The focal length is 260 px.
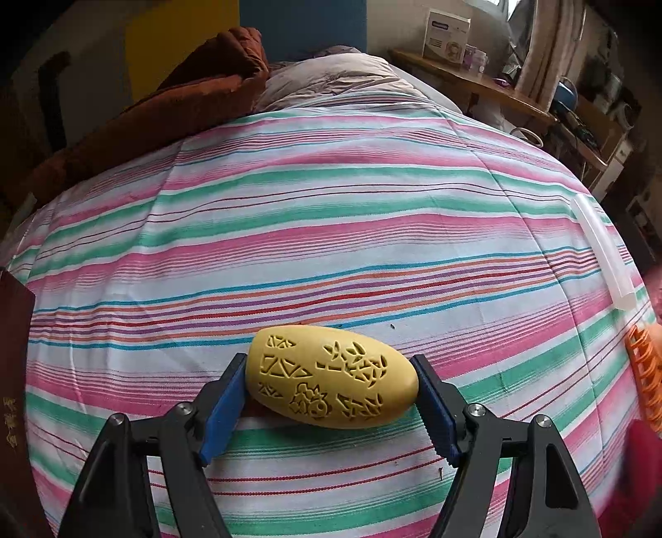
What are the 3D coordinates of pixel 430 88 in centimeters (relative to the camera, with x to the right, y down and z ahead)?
(22.2, -44.4, 39.7)

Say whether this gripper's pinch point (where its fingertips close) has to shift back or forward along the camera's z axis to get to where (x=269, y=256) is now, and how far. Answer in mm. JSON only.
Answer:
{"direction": "forward", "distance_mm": 21}

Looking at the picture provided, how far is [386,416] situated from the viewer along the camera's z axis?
93mm

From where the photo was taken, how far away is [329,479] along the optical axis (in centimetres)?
9.1

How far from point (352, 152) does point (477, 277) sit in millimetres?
152

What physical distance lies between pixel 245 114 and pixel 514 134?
841 millimetres

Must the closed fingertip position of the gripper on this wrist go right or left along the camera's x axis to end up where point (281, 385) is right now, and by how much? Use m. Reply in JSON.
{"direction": "left", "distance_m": 0.020}

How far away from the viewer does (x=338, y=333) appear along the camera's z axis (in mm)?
106

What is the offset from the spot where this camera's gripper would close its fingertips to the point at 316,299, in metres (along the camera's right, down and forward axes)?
(-0.008, -0.031, 0.009)

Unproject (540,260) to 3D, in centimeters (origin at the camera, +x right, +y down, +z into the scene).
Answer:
(17.7, -2.5, 15.8)

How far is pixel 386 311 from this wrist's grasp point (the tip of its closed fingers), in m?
0.039

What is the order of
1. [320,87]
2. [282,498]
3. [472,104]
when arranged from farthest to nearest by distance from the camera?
[472,104], [320,87], [282,498]

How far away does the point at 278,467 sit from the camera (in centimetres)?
9.4

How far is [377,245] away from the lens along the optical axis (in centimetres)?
15.6

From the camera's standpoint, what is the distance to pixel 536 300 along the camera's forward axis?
5.49 inches

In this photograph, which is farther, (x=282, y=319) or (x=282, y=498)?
(x=282, y=319)

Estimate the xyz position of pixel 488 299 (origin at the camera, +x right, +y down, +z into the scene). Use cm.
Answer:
(10.1, 0.6, 13.9)

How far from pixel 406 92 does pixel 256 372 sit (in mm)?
435

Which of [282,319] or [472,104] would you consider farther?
[472,104]

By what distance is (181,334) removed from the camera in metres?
0.124

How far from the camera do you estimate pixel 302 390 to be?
94mm

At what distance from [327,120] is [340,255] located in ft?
0.641

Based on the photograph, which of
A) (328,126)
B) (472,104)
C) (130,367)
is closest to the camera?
(130,367)

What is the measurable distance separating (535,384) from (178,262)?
0.792 feet

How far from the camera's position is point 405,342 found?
127 mm

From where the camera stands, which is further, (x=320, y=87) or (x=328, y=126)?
(x=320, y=87)
